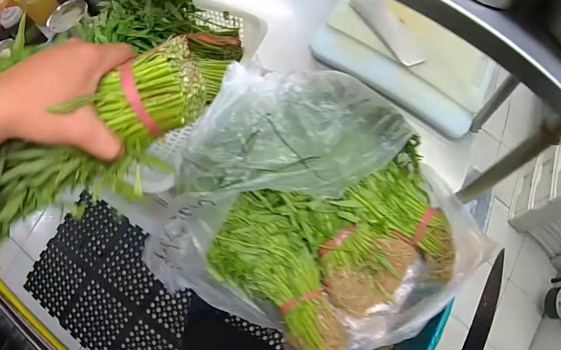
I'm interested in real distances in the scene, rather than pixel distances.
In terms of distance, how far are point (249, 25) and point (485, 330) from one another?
68.4 cm

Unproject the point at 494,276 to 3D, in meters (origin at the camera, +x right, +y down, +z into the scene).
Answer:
(0.255, 0.099, 0.360)

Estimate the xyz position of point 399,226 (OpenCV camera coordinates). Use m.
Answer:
(0.212, 0.081, 0.615)

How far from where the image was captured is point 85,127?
0.264m

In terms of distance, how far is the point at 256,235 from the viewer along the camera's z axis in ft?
1.944

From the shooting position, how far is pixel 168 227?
50.8 centimetres

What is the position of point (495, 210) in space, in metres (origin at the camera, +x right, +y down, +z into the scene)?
(1.073, 0.121, 1.567)

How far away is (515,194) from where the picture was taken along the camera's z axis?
1.561 m

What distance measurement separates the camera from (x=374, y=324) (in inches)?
22.41

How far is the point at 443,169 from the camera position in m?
0.683

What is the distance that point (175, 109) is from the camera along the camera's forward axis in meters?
0.302

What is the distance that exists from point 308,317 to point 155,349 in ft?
3.618

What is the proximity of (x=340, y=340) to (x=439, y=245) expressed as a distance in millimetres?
238

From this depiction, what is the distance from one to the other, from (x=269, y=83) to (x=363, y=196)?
24.6 centimetres

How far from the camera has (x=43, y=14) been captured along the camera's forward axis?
0.781 metres

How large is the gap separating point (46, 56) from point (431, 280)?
63.9cm

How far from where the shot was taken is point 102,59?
0.272 m
